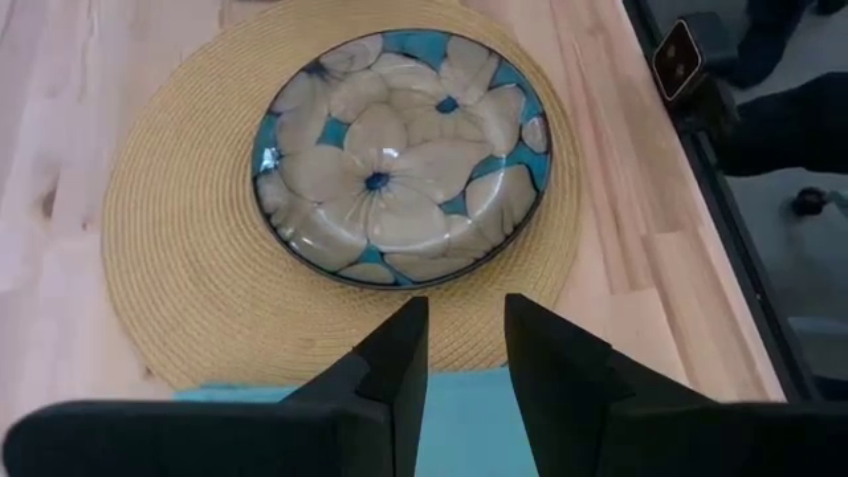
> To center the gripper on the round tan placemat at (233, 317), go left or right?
Left
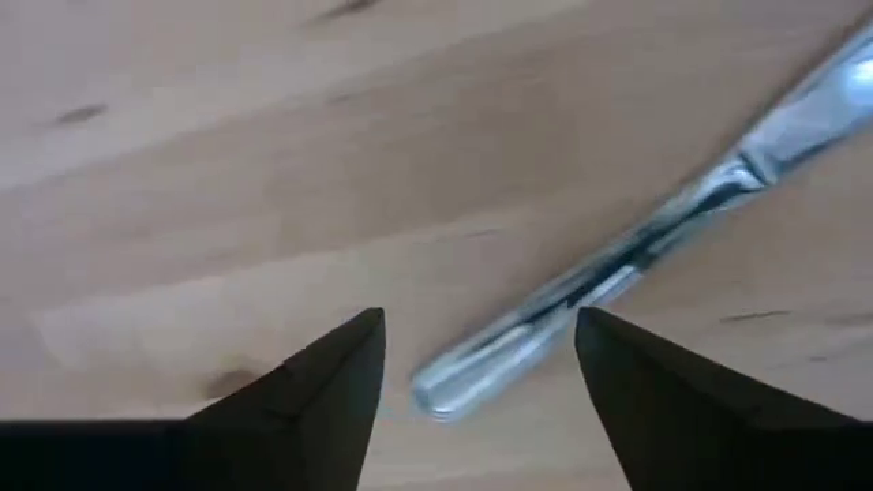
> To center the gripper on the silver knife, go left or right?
Right
